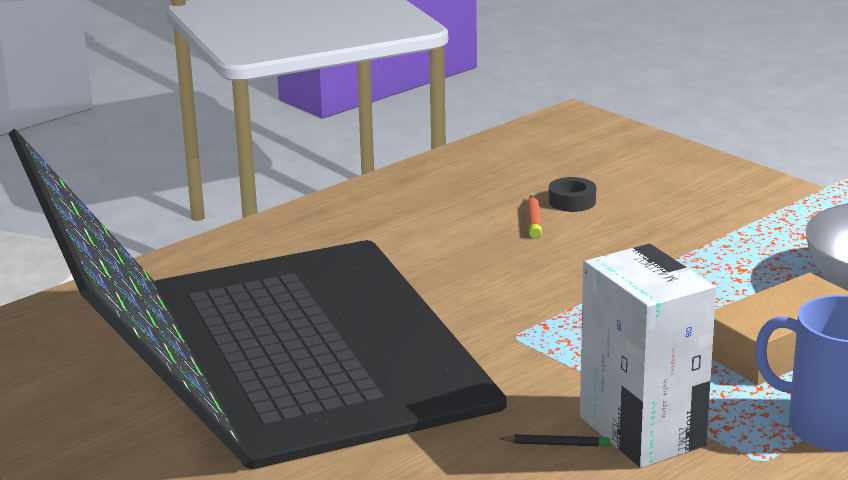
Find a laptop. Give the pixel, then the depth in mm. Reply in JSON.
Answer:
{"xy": [276, 338], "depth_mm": 1551}

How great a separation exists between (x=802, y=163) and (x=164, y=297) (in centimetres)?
223.4

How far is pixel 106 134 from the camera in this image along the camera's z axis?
3815 mm

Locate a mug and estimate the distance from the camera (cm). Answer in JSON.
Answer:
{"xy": [814, 371], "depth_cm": 136.3}

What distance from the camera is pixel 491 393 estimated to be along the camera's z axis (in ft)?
4.77

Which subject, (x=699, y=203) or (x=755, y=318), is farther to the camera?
(x=699, y=203)

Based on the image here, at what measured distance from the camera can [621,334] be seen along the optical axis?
1342 millimetres

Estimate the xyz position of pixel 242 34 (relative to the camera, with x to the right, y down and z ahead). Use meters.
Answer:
(-0.334, -0.378, 3.013)

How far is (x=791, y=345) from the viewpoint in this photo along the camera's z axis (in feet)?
4.88

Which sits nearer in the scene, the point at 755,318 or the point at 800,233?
the point at 755,318

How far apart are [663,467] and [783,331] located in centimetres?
20.1

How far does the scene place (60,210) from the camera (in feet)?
4.65

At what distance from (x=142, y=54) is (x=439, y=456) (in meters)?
3.10

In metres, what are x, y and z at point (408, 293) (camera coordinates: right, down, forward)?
(-0.015, 0.053, 1.630)

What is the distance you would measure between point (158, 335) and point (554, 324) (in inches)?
15.79

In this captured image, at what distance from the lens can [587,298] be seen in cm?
137.9

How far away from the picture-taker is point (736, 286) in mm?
1653

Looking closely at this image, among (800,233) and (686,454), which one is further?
(800,233)

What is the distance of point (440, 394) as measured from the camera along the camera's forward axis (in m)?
1.46
